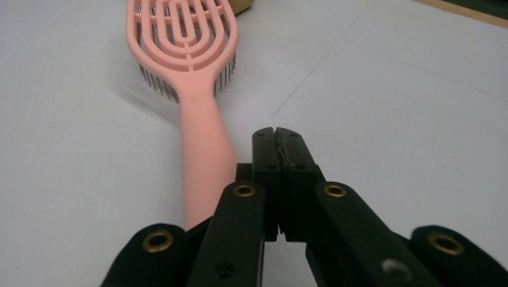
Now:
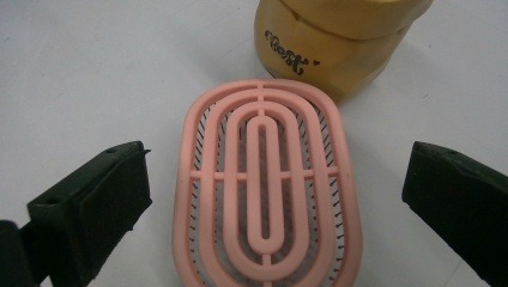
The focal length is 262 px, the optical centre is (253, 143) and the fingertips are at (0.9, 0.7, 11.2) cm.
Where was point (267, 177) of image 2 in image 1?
[183, 17]
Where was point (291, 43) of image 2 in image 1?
out of view
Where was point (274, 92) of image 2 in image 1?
out of view
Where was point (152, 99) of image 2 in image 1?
[101, 22]
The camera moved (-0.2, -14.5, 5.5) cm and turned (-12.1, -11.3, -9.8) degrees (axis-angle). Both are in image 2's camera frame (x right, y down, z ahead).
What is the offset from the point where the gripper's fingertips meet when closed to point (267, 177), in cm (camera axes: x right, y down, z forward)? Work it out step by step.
Match in image 1: (183, 17)
Lens distortion: small
Without the rotation = (183, 17) rotated by (12.1, 11.3, 9.8) degrees = (260, -62)
Shift in y = -62 - 177 = -239 px
Pixels from centre = -62 - 143 = -205 px
Depth = (focal length * move down - pixels from centre * move ahead) / shift = (262 * (-14.5) - (-205) * 5.5) / (-239) = (-3799 - (-1127.5)) / (-239) = -2671.5 / (-239) = 11.2 cm
Right of the camera = (x - centre x) * depth / focal length = (267 - 253) * 11.2 / 262 = 0.6 cm
Down from the camera = (y - centre y) * depth / focal length = (177 - 143) * 11.2 / 262 = 1.5 cm
From the fingertips = (right, down, depth) - fingertips = (0.6, 1.5, 11.2) - (0.9, 0.7, 11.2) = (-0.3, 0.8, 0.0) cm
Between the fingers? yes
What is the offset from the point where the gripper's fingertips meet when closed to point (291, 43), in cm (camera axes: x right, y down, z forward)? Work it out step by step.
Match in image 1: out of view, so can't triangulate
Depth by eye ≈ 13.0 cm
Right of the camera = (x - centre x) * depth / focal length = (291 - 253) * 13.0 / 262 = 1.9 cm
Down from the camera = (y - centre y) * depth / focal length = (43 - 143) * 13.0 / 262 = -5.0 cm
From the fingertips = (right, down, depth) - fingertips = (1.9, -5.0, 13.0) - (0.9, 0.7, 11.2) = (1.0, -5.7, 1.8) cm
Between the fingers? no
